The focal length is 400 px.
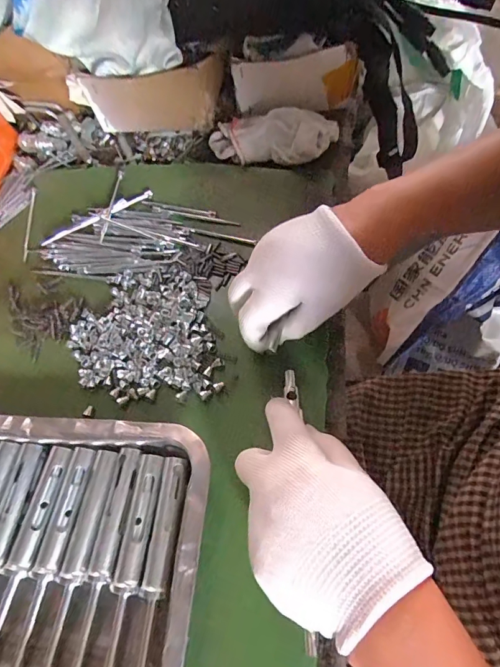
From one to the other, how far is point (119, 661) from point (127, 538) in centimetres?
7.3

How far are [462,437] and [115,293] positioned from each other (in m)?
0.360

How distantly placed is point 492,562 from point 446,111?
23.64 inches

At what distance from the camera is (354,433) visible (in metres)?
0.390

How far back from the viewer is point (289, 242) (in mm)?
270

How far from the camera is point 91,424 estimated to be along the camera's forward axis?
29.9cm

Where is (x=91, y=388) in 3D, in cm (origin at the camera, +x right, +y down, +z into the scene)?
(-13.0, 4.7, 33.4)

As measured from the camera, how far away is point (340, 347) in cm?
33.0

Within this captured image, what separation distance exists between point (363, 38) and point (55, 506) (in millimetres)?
487

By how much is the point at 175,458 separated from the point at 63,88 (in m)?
0.411

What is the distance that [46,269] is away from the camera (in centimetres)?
39.5

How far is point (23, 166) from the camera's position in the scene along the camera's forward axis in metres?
0.454

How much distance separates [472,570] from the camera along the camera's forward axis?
296mm

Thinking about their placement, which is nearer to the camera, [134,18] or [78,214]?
[134,18]

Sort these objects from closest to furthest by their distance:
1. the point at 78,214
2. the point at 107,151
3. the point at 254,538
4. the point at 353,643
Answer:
the point at 353,643 < the point at 254,538 < the point at 78,214 < the point at 107,151

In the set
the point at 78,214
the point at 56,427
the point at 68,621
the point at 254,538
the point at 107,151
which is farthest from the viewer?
the point at 107,151

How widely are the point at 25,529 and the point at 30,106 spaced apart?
43.4cm

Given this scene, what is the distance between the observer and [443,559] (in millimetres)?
320

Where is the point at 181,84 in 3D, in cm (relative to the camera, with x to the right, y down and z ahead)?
(-6.5, -24.0, 40.3)

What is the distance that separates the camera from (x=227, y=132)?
0.413 meters

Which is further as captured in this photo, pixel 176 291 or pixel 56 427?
pixel 176 291

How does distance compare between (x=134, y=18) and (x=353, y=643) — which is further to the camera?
(x=134, y=18)

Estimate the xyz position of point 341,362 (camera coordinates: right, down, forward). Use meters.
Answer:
(0.077, 0.025, 0.324)
